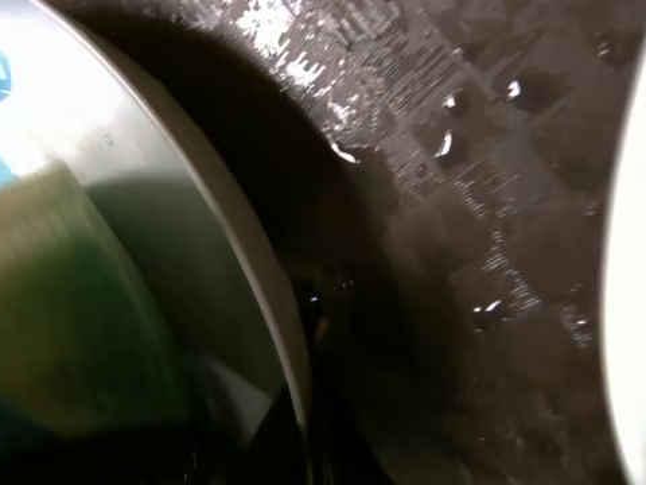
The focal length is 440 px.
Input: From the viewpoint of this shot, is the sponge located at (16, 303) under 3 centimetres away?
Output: No.
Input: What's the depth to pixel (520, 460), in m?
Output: That's 0.081 metres.
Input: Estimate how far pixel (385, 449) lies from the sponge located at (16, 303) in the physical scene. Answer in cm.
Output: They're about 7.8 centimetres apart.
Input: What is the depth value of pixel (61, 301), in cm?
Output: Its depth is about 7.7 centimetres.
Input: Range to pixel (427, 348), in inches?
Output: Approximately 3.2 inches.
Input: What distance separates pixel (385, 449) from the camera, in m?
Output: It's about 0.095 metres away.
